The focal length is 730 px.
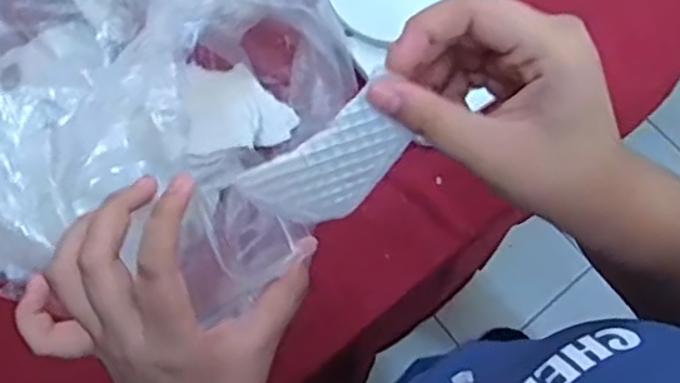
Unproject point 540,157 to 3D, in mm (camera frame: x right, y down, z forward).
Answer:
(77, -13, 280)

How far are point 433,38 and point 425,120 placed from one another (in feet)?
0.102

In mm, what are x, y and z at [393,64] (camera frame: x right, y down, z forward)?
(21, -49, 283)

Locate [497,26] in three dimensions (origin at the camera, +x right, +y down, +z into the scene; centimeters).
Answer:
(5.8, -6.0, 26.8)

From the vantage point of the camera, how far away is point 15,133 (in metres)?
0.455

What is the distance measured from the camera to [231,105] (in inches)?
22.23

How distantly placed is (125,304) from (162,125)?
16.0 centimetres

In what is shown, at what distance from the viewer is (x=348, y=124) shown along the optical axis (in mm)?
299

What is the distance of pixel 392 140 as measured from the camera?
0.309 m

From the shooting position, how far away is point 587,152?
0.926 feet

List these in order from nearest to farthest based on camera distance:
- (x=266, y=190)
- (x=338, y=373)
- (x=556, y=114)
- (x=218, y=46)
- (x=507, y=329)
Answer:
1. (x=556, y=114)
2. (x=266, y=190)
3. (x=218, y=46)
4. (x=338, y=373)
5. (x=507, y=329)

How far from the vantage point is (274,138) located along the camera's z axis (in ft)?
1.875

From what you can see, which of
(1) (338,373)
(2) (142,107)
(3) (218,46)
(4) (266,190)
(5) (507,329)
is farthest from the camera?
(5) (507,329)

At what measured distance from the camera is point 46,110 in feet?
1.508

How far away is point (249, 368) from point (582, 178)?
6.70 inches

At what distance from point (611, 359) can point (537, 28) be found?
0.141 metres

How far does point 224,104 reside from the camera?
22.12 inches

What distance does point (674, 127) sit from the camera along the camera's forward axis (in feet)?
4.863

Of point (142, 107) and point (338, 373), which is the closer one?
point (142, 107)

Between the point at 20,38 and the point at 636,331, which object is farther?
the point at 20,38

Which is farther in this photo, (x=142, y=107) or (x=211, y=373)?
(x=142, y=107)

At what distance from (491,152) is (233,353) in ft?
0.478

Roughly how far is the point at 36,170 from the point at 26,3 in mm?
238
